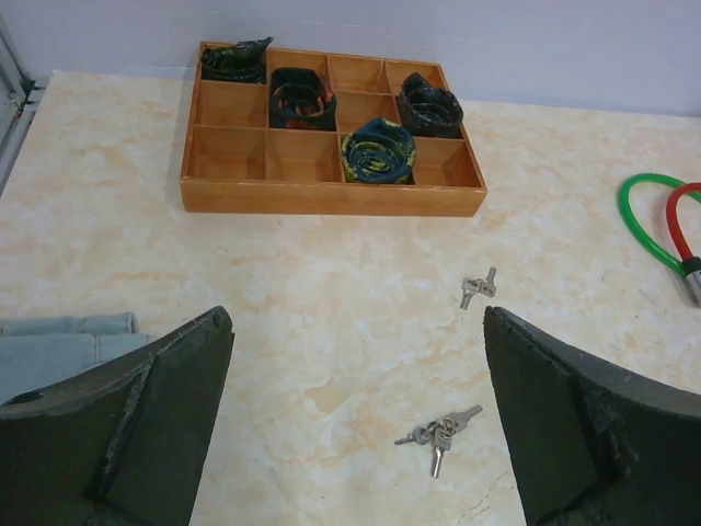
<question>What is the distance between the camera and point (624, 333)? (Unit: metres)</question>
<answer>0.483 m.</answer>
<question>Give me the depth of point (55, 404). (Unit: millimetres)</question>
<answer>70 mm.</answer>
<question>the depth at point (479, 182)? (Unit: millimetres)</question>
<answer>514 mm.</answer>
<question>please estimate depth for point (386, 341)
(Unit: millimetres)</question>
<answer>427 mm.</answer>
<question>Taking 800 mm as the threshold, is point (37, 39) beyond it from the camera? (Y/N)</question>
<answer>N.</answer>
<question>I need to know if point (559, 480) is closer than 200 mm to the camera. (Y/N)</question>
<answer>Y.</answer>
